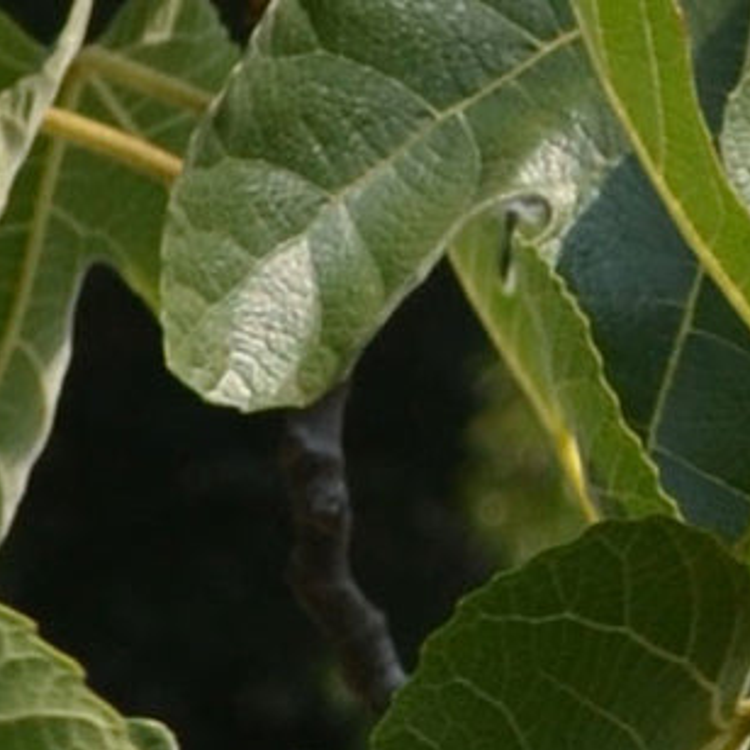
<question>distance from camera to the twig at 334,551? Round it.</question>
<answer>Looks like 50 in.</answer>
